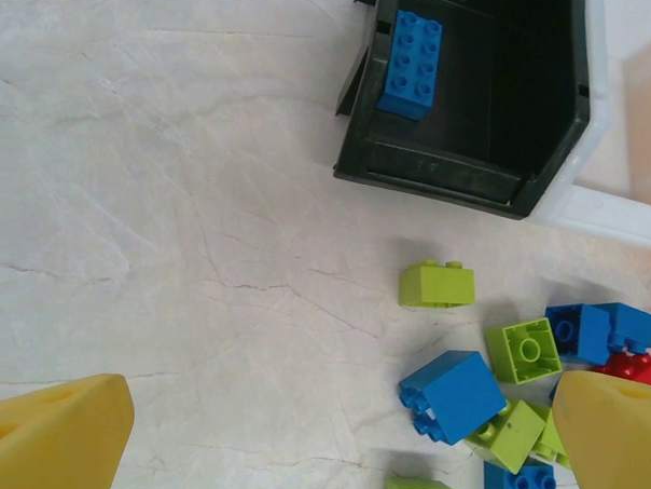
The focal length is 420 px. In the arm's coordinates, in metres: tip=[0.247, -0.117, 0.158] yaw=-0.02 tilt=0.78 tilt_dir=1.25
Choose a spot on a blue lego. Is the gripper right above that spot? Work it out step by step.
Blue lego: at (456, 385)
Going straight down, the gripper lands at: (264, 374)
Error right in the picture ≈ 0.093 m
Error up in the picture ≈ -0.006 m
Picture right, in the arm's axes = (cos(yaw), sin(yaw)) = (cos(-0.02), sin(-0.02)) = (1.000, -0.020)
Picture up, in the arm's axes = (-sin(yaw), cos(yaw)) = (0.020, 1.000)
Move = error right × picture right + error up × picture up = 0.093 × (1.000, -0.020) + (-0.006) × (0.020, 1.000) = (0.093, -0.008) m
Target = tip + move = (0.247, -0.117) + (0.093, -0.008) = (0.340, -0.125) m
Length of the move = √(0.093² + (-0.008)²) = 0.093 m
Lined up (within 0.02 m)? 0.093 ≥ 0.02, so no
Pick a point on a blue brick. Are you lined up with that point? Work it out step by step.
Blue brick: at (580, 326)
Going straight down, the gripper lands at: (264, 374)
Error right in the picture ≈ 0.176 m
Error up in the picture ≈ 0.025 m
Picture right, in the arm's axes = (cos(yaw), sin(yaw)) = (cos(-0.02), sin(-0.02)) = (1.000, -0.020)
Picture up, in the arm's axes = (-sin(yaw), cos(yaw)) = (0.020, 1.000)
Move = error right × picture right + error up × picture up = 0.176 × (1.000, -0.020) + 0.025 × (0.020, 1.000) = (0.176, 0.021) m
Target = tip + move = (0.247, -0.117) + (0.176, 0.021) = (0.423, -0.096) m
Length of the move = √(0.176² + 0.021²) = 0.177 m
Lined up (within 0.02 m)? 0.177 ≥ 0.02, so no
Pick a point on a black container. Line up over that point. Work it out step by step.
Black container: at (509, 116)
Going straight down, the gripper lands at: (264, 374)
Error right in the picture ≈ 0.147 m
Error up in the picture ≈ 0.158 m
Picture right, in the arm's axes = (cos(yaw), sin(yaw)) = (cos(-0.02), sin(-0.02)) = (1.000, -0.020)
Picture up, in the arm's axes = (-sin(yaw), cos(yaw)) = (0.020, 1.000)
Move = error right × picture right + error up × picture up = 0.147 × (1.000, -0.020) + 0.158 × (0.020, 1.000) = (0.150, 0.155) m
Target = tip + move = (0.247, -0.117) + (0.150, 0.155) = (0.397, 0.038) m
Length of the move = √(0.150² + 0.155²) = 0.216 m
Lined up before the move (within 0.02 m)? 0.216 ≥ 0.02, so no
